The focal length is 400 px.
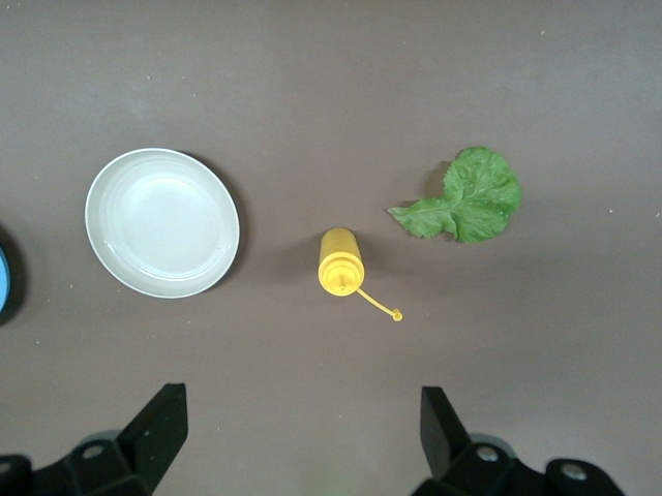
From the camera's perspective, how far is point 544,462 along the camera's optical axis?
2.111 feet

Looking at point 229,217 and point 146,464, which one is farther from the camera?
point 229,217

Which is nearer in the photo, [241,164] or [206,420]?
[241,164]

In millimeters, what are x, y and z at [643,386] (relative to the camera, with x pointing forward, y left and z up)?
(607, -475, -210)

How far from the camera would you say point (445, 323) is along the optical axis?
0.579m

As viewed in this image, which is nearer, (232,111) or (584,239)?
(232,111)

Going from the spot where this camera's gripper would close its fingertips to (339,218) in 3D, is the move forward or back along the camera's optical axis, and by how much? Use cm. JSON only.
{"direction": "forward", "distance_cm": 37.4}

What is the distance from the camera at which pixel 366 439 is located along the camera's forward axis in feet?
2.073

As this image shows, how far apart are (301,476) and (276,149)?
52.1cm

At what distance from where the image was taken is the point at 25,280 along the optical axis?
56.0 cm

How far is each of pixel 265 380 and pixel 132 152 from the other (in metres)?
0.367

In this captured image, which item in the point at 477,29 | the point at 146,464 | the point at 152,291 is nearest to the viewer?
the point at 146,464

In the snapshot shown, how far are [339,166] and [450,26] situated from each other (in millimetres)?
213

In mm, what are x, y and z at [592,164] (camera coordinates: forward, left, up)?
(519, -339, 112)

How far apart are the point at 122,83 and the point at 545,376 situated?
0.716 metres

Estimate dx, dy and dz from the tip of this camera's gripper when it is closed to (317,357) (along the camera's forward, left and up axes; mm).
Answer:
(429, 14, -99)

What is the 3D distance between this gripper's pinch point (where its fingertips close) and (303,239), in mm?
390

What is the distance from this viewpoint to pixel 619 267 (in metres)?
0.556

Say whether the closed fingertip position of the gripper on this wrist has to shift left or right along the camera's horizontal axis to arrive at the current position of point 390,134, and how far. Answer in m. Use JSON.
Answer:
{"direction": "right", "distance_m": 0.083}

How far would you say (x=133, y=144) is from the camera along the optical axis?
20.16 inches

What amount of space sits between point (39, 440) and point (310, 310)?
1.606 feet

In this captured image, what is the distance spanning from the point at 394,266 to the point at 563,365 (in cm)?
30.4

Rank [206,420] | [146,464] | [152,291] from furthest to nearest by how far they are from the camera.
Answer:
1. [206,420]
2. [152,291]
3. [146,464]

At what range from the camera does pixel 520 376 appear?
60.2 cm

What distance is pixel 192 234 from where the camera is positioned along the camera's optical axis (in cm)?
53.7

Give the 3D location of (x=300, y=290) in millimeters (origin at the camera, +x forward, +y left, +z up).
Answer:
(566, 47, -58)

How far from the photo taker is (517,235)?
1.788 ft
